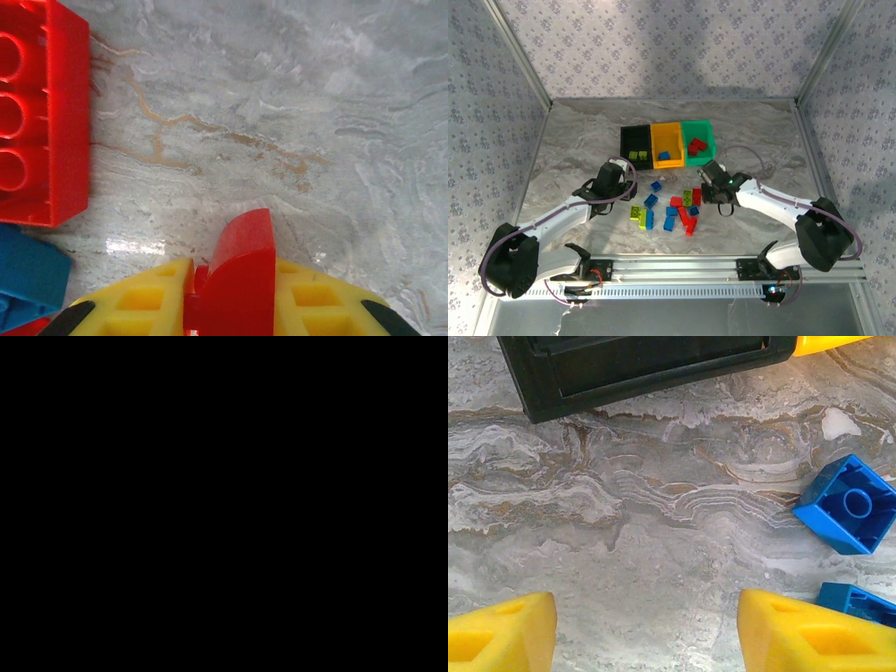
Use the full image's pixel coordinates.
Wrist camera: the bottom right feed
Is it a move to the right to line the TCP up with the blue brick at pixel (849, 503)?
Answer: Yep
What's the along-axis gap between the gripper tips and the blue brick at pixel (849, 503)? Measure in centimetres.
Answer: Approximately 7.0 cm
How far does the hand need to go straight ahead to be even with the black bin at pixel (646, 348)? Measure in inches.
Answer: Approximately 3.1 in
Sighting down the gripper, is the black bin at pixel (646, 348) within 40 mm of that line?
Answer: Nope
